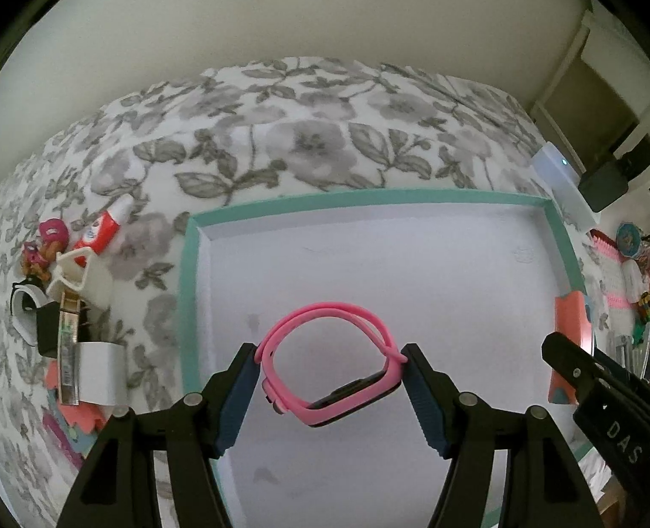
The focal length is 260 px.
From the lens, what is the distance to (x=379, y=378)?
101 mm

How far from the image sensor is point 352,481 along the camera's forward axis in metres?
0.114

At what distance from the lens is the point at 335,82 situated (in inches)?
9.80

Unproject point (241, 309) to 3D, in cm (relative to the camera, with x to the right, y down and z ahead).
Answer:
(-5.0, 2.7, 15.1)

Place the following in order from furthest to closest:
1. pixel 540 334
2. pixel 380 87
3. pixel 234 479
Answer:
pixel 380 87 → pixel 540 334 → pixel 234 479

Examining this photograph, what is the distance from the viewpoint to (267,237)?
16.8 centimetres

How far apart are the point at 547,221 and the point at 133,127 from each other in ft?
1.505

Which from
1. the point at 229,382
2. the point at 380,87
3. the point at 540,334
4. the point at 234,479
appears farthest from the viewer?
the point at 380,87

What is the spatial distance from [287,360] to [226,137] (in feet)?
0.601

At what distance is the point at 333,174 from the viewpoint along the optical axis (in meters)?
0.195

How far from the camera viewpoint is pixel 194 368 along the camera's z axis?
0.389ft

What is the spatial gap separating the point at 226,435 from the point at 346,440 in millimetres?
89

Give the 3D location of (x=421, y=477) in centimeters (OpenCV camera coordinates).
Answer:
(6.0, 13.2, 11.5)

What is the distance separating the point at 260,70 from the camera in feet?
0.858

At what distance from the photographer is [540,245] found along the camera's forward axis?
18.1 centimetres

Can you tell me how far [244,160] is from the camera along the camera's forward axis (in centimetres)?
19.8

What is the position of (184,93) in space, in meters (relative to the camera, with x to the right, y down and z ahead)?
(-0.178, -0.222, 0.247)

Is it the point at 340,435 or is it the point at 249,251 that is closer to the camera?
the point at 340,435

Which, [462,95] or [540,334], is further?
[462,95]

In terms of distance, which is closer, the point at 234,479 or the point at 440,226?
the point at 234,479

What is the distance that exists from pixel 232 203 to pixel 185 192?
4.7 cm

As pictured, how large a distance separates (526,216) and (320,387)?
0.747 ft

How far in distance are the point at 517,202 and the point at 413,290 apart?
12.7 centimetres
